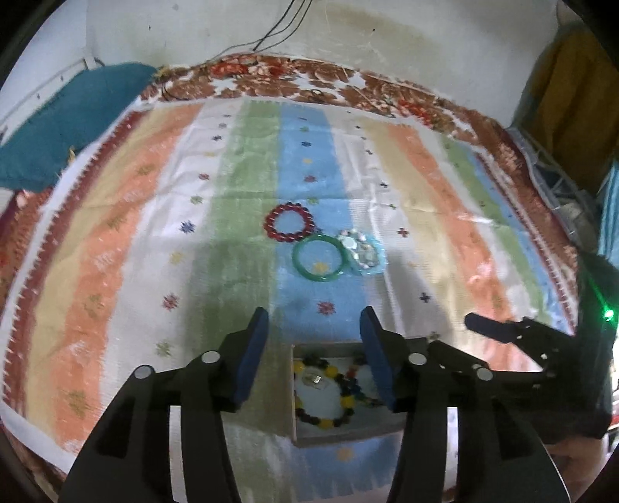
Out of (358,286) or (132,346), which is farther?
(358,286)

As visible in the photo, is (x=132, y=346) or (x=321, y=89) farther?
(x=321, y=89)

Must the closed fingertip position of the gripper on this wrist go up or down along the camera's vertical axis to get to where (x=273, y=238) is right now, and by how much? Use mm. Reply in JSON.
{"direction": "up", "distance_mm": 58}

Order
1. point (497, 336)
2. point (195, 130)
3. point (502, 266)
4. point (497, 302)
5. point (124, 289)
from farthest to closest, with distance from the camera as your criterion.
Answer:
point (195, 130)
point (502, 266)
point (497, 302)
point (124, 289)
point (497, 336)

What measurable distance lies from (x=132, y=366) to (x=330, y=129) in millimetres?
588

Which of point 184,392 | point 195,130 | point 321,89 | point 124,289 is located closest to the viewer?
point 184,392

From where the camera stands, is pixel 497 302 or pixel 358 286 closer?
pixel 358 286

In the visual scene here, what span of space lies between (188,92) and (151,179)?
0.442m

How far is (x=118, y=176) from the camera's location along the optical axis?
0.330 meters

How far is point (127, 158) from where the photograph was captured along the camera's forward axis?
0.360 m

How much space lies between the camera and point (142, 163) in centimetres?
35.6

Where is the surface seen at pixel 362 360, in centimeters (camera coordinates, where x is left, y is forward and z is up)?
(-5.6, 25.1, -12.1)

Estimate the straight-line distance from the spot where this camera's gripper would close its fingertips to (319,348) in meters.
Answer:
0.096

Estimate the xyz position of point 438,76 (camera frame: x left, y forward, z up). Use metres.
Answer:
(-0.545, 0.710, 0.780)

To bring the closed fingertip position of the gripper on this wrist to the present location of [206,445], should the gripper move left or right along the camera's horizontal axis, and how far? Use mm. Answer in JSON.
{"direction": "left", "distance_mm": 27}

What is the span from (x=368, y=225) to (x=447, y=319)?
0.614 feet

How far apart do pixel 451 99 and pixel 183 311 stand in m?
1.251

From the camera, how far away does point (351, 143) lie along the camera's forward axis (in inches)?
19.52

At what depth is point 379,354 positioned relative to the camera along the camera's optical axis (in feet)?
0.304

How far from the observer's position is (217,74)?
1.961ft

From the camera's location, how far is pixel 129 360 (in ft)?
0.612

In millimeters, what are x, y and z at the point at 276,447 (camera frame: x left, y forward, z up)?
(37, 178, -191)

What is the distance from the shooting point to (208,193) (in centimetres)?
34.6

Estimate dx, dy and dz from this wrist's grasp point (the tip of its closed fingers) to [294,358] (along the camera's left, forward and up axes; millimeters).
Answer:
(20, 108, -76)

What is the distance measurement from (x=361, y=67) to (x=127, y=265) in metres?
0.989

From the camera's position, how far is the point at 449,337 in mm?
276

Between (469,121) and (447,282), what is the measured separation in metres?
0.890
